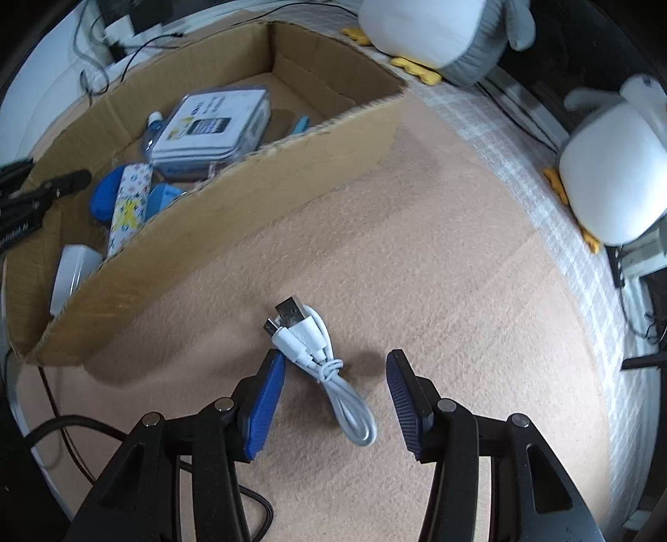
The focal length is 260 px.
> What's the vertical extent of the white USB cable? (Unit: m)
0.017
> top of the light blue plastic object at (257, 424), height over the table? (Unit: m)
0.057
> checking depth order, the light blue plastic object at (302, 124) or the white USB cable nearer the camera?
white USB cable
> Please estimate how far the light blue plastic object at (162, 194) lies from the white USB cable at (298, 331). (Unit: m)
0.123
